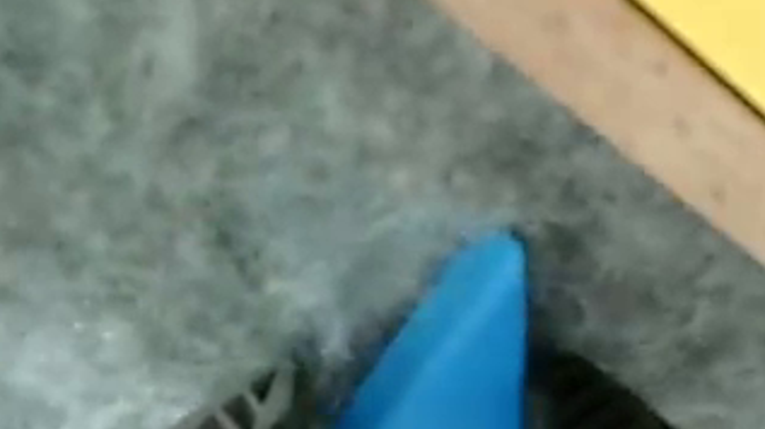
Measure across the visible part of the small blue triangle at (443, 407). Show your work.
Real span ~ 2.0 cm
Opposite edges: (346, 407), (524, 407)
Span in pixels = 524 - 346 = 178 px
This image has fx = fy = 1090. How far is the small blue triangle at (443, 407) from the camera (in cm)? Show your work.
Distance = focal length * real span / span in pixels = 1090 * 2.0 / 178 = 12.2 cm
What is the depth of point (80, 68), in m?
0.099
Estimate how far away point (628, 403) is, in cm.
11.2
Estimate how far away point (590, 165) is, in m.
0.107
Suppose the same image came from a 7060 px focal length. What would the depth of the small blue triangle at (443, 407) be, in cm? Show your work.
Distance = focal length * real span / span in pixels = 7060 * 2.0 / 178 = 79.3 cm
